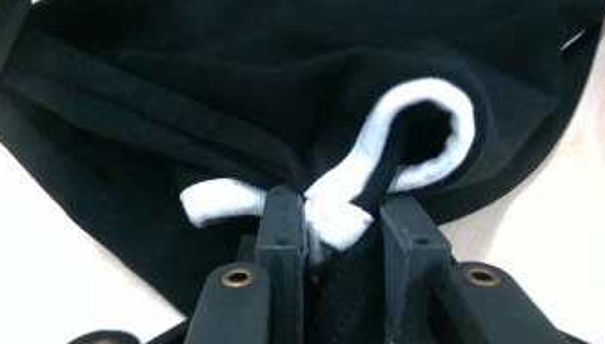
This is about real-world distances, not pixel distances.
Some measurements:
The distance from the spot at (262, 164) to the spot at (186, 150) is 0.024 meters.
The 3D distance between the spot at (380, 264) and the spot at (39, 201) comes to 0.140 meters.
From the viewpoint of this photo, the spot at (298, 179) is 0.112 meters away.
